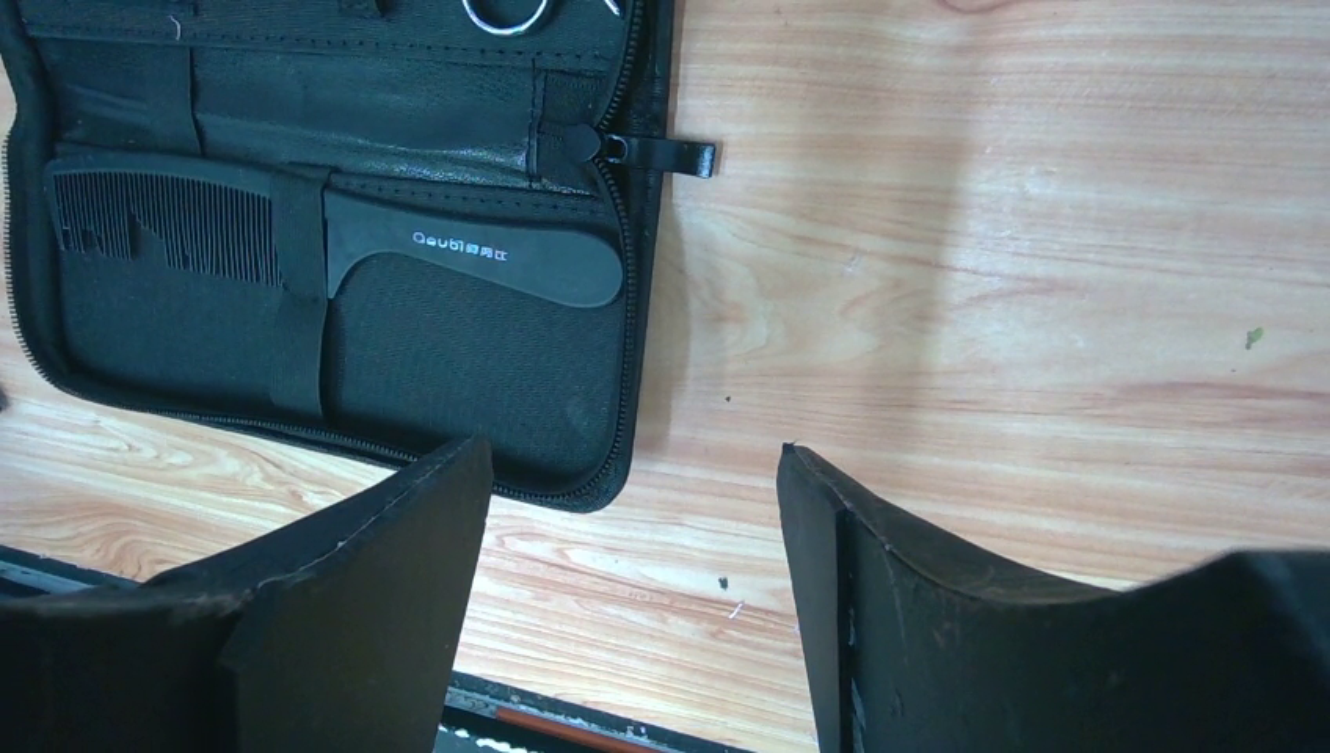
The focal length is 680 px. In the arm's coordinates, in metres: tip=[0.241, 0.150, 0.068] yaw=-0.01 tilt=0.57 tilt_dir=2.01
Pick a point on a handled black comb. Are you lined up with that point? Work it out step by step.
Handled black comb: pixel (123, 195)
Going straight down, the gripper lands at: (692, 366)
Offset right in the image ~ -0.187 m
Offset up in the image ~ 0.049 m
Image right, in the arm's axes = (cos(yaw), sin(yaw)) = (cos(-0.01), sin(-0.01)) = (1.000, -0.010)
Image up, in the arm's axes = (-sin(yaw), cos(yaw)) = (0.010, 1.000)
Move = offset right * image right + offset up * image up = -0.187 * (1.000, -0.010) + 0.049 * (0.010, 1.000) = (-0.187, 0.051) m
New position = tip + move = (0.241, 0.150) + (-0.187, 0.051) = (0.054, 0.201) m
Distance to move = sqrt((-0.187)**2 + 0.051**2) = 0.194 m
Lined up (within 0.02 m)? 0.194 >= 0.02, so no
